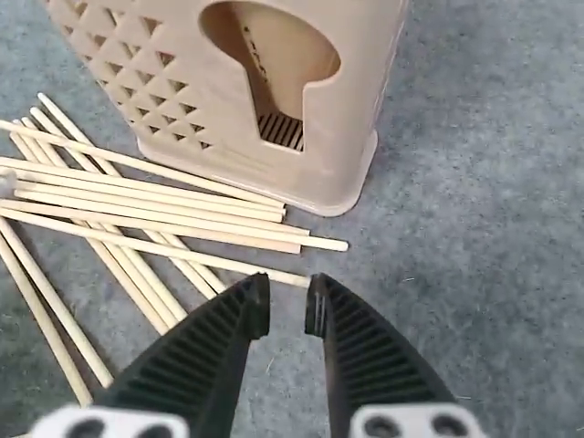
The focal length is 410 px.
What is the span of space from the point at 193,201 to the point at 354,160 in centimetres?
10.1

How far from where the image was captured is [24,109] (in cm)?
28.9

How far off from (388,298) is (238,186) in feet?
0.360

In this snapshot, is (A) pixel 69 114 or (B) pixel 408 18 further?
(B) pixel 408 18

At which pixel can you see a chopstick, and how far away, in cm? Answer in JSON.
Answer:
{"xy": [137, 205], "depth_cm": 24.5}

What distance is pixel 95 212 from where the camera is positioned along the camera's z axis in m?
0.243

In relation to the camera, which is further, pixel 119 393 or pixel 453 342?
pixel 453 342

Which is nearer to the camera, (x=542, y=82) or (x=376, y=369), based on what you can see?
(x=376, y=369)

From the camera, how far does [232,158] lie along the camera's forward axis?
8.92 inches

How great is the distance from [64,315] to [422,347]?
192 mm

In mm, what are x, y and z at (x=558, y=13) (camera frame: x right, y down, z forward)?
(202, -162, 321)

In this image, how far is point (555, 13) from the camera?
0.321 meters

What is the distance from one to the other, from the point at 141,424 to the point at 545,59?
13.50 inches

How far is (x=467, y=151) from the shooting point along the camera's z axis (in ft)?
0.875

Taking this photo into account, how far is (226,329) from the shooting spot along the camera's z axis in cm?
10.5

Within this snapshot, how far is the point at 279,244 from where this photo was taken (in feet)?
0.772

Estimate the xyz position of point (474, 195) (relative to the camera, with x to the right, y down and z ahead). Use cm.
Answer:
(10.6, -1.5, 25.2)

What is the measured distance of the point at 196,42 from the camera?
0.486 ft
